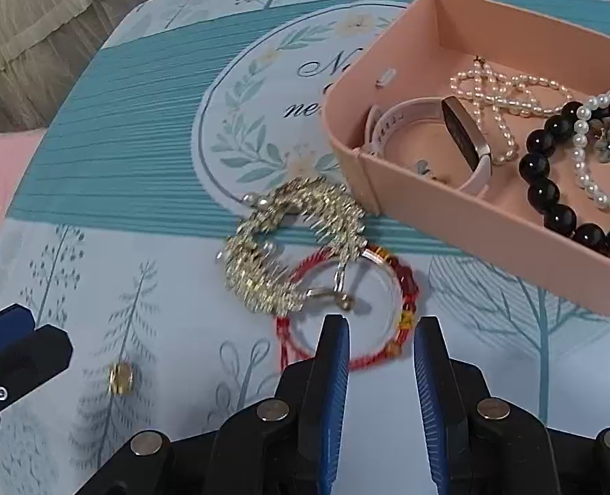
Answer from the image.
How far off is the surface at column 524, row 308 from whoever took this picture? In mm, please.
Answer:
157
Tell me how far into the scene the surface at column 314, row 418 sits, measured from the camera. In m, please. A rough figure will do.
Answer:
0.08
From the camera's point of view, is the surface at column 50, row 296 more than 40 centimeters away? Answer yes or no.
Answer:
no
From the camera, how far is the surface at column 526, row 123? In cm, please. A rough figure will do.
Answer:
19
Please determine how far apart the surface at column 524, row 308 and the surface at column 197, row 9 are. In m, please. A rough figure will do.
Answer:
0.42
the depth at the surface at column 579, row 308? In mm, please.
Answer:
147
